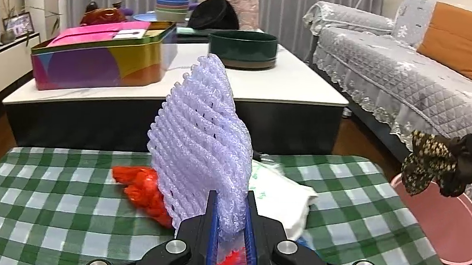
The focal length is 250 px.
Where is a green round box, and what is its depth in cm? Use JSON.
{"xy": [240, 49], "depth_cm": 44.8}
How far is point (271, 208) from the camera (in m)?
0.24
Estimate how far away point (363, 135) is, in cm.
112.0
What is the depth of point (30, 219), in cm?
24.0
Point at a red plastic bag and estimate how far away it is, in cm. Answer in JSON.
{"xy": [139, 179], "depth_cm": 27.2}
